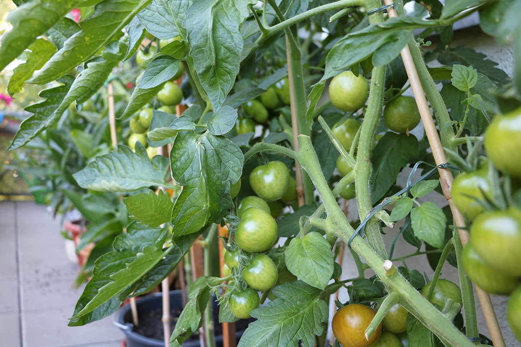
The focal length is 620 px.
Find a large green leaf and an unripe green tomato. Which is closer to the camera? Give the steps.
Large green leaf: at (119, 272), depth ~ 60.7 cm
Unripe green tomato: at (485, 273), depth ~ 39.0 cm
Compare the depths: 39.0 < 60.7
Closer: unripe green tomato
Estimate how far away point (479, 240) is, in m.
0.375
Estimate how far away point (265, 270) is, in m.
0.562
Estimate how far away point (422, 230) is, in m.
0.480
